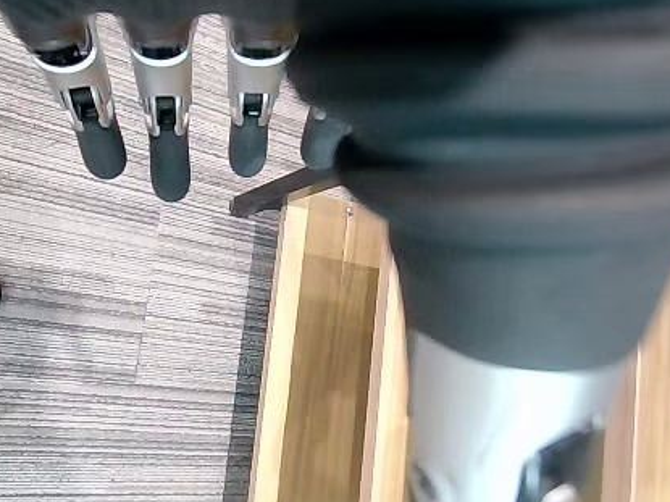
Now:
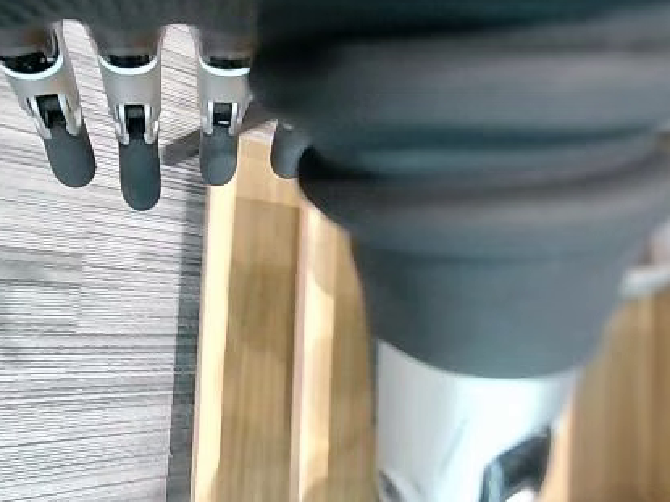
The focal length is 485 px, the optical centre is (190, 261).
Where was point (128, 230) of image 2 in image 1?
[192, 280]
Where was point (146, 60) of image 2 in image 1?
moved
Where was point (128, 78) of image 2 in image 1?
moved
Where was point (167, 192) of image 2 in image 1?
[233, 244]
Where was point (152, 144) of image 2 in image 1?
moved
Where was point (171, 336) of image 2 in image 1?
[230, 394]
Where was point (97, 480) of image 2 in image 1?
out of view
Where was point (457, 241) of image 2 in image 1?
on the gripper
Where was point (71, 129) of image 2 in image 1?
moved
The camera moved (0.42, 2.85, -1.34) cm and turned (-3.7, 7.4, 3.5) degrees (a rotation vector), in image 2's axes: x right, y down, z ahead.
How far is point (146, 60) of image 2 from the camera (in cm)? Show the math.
In image 1: it moved, so can't triangulate
Depth ~ 11.2 cm
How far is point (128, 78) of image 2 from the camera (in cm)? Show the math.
In image 1: it moved, so can't triangulate
Depth ~ 12.1 cm
